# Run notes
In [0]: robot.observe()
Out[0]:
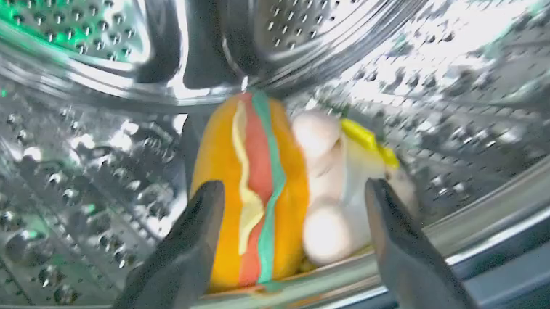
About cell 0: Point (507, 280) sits 10 centimeters from the camera.
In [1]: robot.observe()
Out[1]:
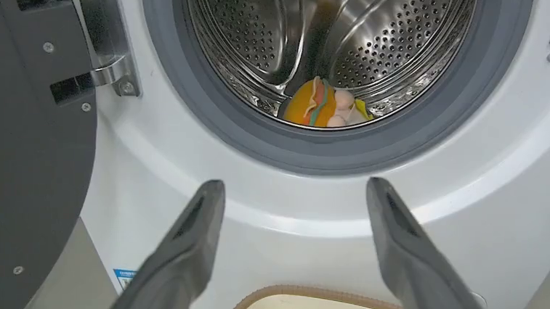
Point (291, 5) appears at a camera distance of 69 centimeters.
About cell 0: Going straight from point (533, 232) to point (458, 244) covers 2 centimeters.
